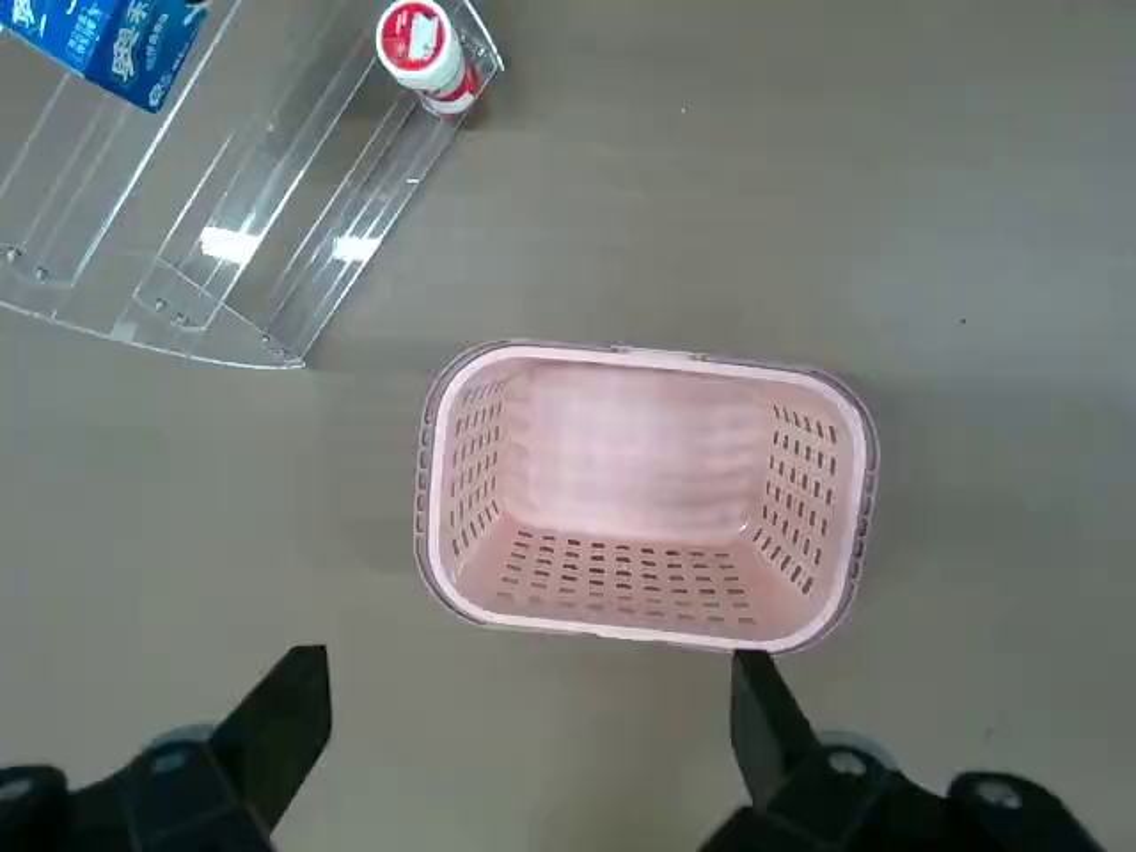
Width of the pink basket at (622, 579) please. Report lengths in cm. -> about 19.9 centimeters
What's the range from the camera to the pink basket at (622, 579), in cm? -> about 55.9 centimeters
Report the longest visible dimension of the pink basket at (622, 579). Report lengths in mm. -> about 301 millimeters
